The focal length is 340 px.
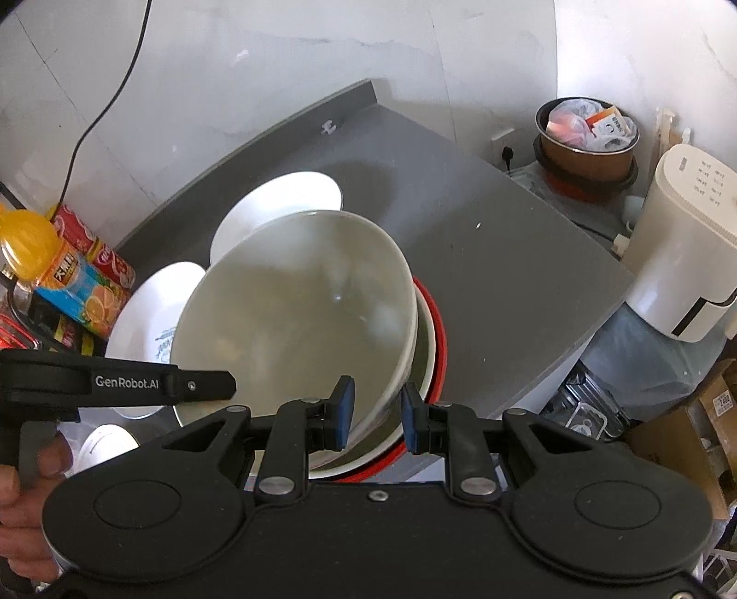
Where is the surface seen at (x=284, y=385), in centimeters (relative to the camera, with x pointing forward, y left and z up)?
(19.5, 5.6, -4.9)

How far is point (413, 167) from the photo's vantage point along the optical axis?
40.3 cm

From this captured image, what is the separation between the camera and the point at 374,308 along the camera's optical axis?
0.185 m

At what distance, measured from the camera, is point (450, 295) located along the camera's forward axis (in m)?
0.298

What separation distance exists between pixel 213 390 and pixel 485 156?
819 mm

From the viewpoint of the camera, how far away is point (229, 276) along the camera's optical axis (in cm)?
19.4

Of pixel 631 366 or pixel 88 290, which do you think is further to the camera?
pixel 631 366

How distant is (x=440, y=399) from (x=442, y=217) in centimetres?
19.0

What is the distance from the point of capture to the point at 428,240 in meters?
0.336

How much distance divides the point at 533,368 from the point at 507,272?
9.3cm

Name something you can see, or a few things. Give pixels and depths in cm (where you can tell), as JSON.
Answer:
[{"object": "brown bin", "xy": [587, 138], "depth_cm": 52.1}, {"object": "white appliance", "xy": [687, 249]}, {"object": "red bowl", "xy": [441, 346]}, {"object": "orange juice bottle", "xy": [42, 263]}, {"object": "red can", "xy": [114, 266], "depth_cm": 42.1}, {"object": "dark grey counter", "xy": [498, 258], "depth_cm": 30.3}]

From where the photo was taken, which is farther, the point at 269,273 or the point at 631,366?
the point at 631,366

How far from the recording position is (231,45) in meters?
0.354

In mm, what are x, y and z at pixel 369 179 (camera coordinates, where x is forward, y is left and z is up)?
(411, 11, 154)

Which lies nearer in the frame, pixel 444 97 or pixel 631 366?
pixel 631 366

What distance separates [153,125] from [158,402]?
0.456 metres

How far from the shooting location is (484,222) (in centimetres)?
32.9

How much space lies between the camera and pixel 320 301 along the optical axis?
20.6 centimetres
